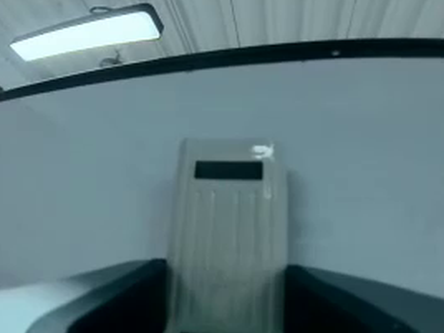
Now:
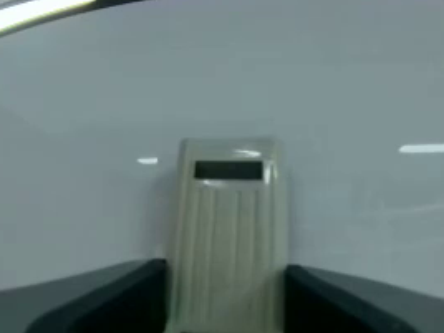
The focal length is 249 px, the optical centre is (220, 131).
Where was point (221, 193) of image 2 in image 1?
moved
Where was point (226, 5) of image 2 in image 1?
[395, 87]
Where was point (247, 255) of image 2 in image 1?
moved
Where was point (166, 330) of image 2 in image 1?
on the gripper
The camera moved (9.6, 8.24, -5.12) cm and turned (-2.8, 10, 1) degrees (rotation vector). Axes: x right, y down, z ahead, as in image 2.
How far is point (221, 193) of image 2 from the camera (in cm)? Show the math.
Match in image 1: it moved, so can't triangulate
Estimated depth: about 10.8 cm
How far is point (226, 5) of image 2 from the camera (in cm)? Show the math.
Match in image 1: (395, 87)
Lens distortion: too large to triangulate
Estimated depth: about 23.7 cm
